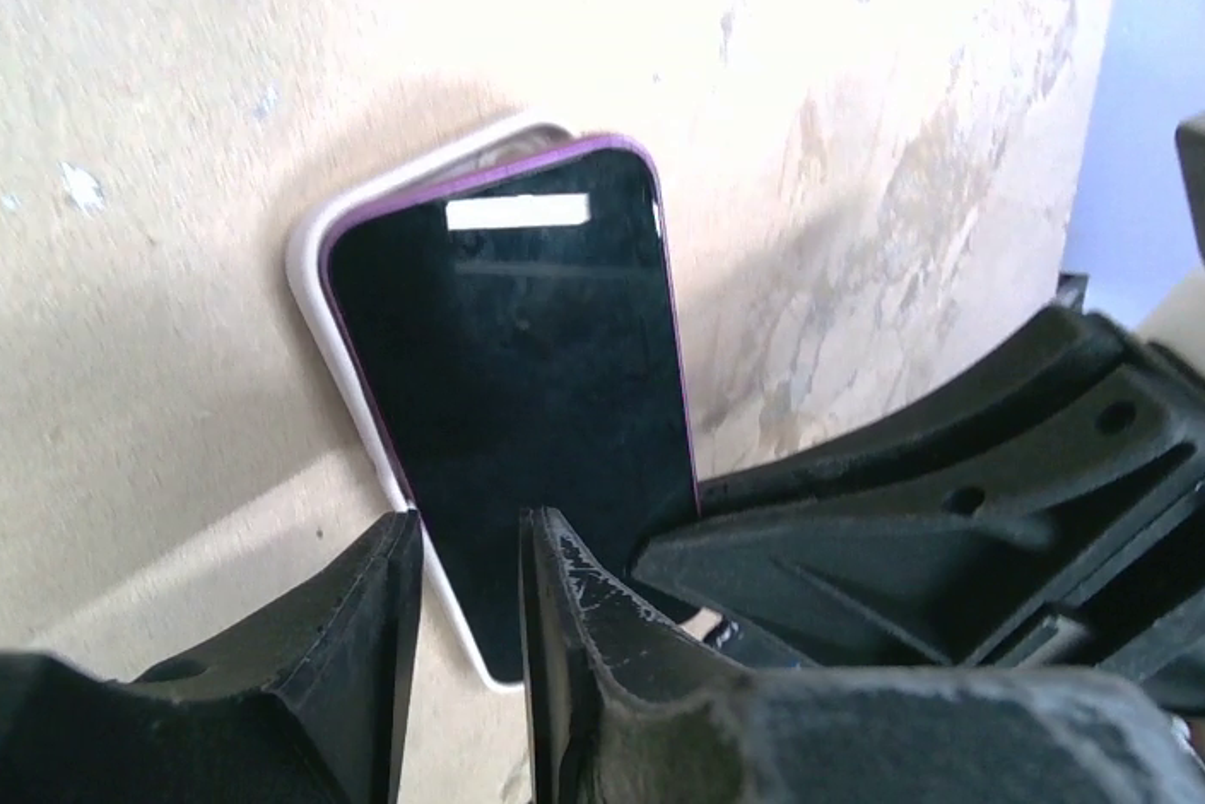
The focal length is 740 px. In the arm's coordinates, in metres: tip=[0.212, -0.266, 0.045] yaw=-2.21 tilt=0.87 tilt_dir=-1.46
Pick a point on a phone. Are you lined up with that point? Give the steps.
Phone: at (498, 281)
Going straight down, the gripper lands at: (389, 478)
Offset right in the image ~ 0.018 m
Offset up in the image ~ 0.047 m
Image right, in the arm's axes = (cos(yaw), sin(yaw)) = (cos(-2.21), sin(-2.21)) = (-0.597, -0.803)
Image up, in the arm's axes = (-sin(yaw), cos(yaw)) = (0.803, -0.597)
Move = offset right * image right + offset up * image up = 0.018 * (-0.597, -0.803) + 0.047 * (0.803, -0.597) = (0.027, -0.043) m
Goal = tip + move = (0.212, -0.266) + (0.027, -0.043) = (0.239, -0.309) m
Length of the move = sqrt(0.027**2 + (-0.043)**2) = 0.051 m
Lined up (within 0.02 m)? 0.051 >= 0.02, so no
